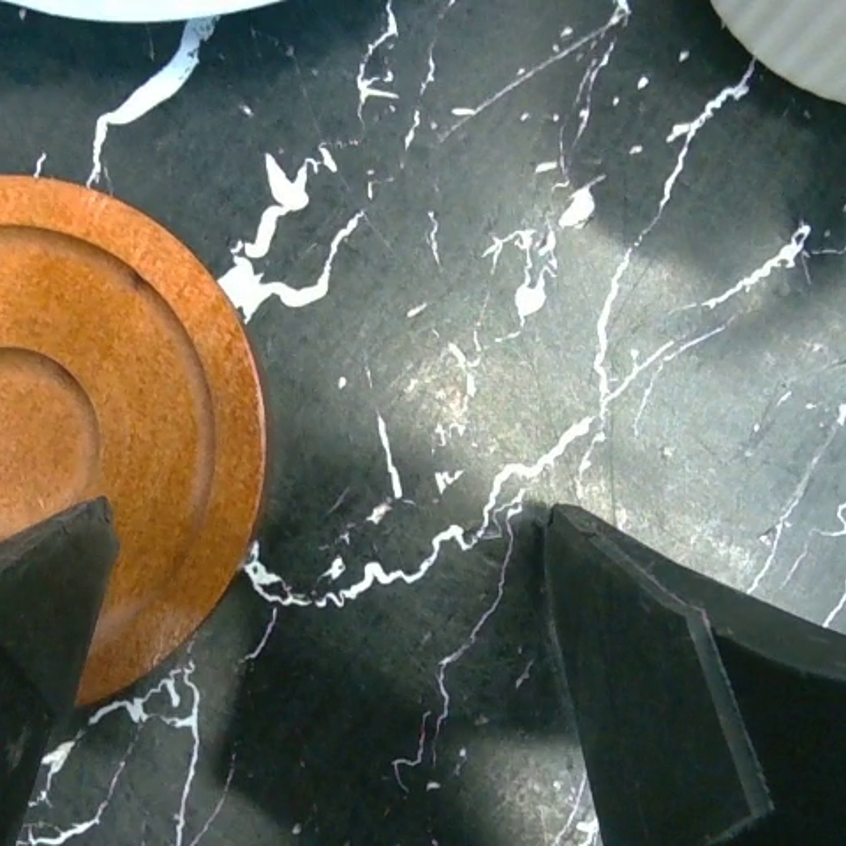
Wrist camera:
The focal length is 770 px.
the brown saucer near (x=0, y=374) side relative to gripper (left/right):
left
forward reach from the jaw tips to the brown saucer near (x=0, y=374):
1.2in
